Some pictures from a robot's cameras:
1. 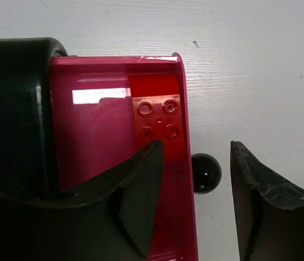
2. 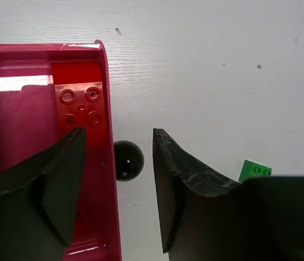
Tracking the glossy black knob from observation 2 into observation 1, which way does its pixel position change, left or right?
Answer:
right
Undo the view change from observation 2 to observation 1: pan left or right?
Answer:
right
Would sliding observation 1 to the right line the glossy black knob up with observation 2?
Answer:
no
